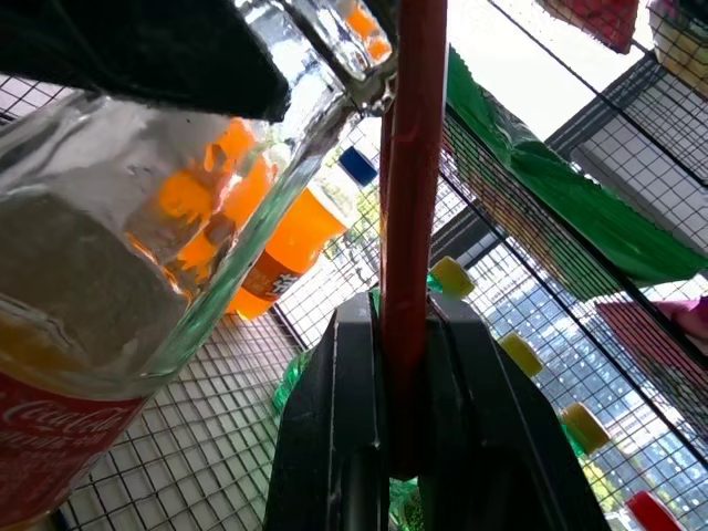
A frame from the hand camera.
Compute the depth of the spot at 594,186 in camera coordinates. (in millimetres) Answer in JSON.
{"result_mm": 171}
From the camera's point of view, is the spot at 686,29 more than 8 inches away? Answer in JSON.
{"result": true}
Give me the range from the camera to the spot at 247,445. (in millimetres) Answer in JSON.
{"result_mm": 292}
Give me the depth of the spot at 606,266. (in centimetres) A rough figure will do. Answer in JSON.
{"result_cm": 17}
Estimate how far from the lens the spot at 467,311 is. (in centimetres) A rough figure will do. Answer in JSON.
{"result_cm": 8}
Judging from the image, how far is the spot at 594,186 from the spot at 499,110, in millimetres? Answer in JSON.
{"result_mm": 60}
